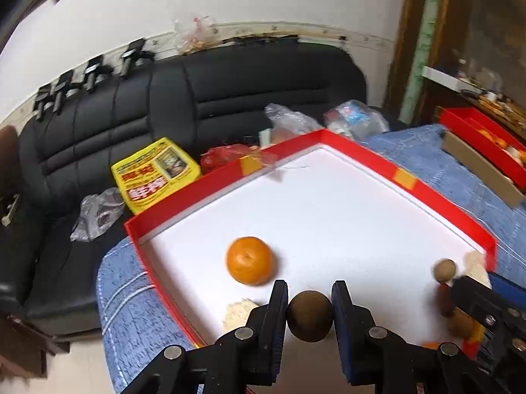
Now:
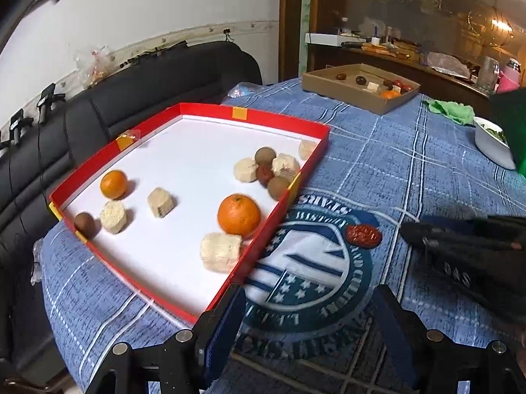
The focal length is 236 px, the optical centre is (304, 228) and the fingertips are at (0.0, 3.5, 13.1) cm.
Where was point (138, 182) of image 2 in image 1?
[282, 259]
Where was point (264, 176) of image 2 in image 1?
[447, 304]
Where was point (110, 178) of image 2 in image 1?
[246, 252]
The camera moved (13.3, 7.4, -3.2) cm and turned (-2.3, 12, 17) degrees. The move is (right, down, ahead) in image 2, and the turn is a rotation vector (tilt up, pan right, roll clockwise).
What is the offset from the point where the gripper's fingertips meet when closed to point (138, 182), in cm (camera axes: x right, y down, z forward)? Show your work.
Match in image 1: (282, 259)
Lens distortion: too large to triangulate
Estimated depth ≈ 21.4 cm
Right of the camera ≈ -18.7 cm
Down from the camera ≈ -5.2 cm
Offset = (right, down, depth) − fingertips = (-18.7, -5.2, 21.4) − (0.0, 3.5, 13.1) = (-18.7, -8.7, 8.3) cm
Between the fingers? no
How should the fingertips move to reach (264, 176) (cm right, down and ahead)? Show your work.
Match in image 1: (447, 304)
Lens distortion: too large to triangulate
Estimated depth ≈ 21.6 cm
Right of the camera ≈ -3.8 cm
Down from the camera ≈ -4.9 cm
Offset = (right, down, depth) − fingertips = (-3.8, -4.9, 21.6) − (0.0, 3.5, 13.1) = (-3.8, -8.4, 8.5) cm
Between the fingers? no
